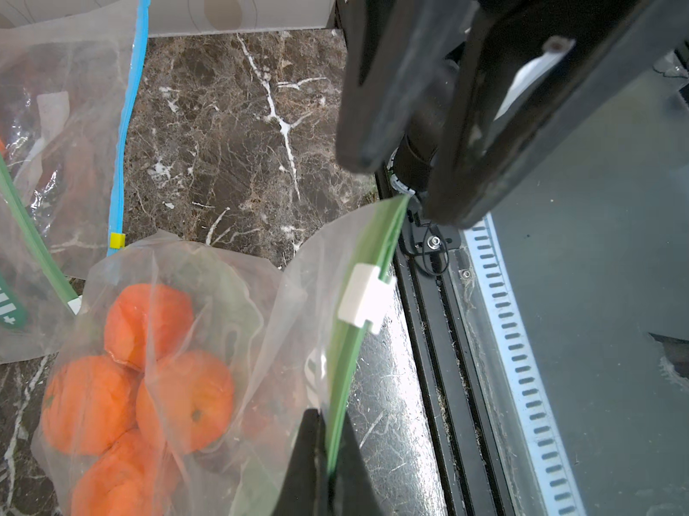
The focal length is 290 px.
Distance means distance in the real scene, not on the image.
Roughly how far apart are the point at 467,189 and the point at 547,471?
0.354 metres

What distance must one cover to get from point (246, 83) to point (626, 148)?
0.540 m

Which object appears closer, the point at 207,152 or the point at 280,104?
the point at 207,152

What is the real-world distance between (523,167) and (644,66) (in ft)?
0.092

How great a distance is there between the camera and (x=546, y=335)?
0.342 meters

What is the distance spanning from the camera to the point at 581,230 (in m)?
0.387

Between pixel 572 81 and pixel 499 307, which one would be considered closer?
pixel 572 81

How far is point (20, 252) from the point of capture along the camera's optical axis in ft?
0.711

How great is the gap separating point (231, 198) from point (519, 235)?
355 mm

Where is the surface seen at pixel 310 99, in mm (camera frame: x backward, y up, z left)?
(-396, 205, 48)

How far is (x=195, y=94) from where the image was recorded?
37.4 centimetres

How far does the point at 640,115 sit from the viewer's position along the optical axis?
1.503 feet

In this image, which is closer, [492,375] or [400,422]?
[400,422]

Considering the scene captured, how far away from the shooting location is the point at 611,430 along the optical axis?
0.323m

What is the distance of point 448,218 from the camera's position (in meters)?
0.081

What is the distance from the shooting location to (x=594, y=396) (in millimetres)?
330

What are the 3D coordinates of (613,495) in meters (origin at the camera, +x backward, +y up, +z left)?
(-0.305, -0.219, -0.264)

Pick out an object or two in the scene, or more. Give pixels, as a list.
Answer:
- zip-top bag (202, 276)
- white slider (361, 297)
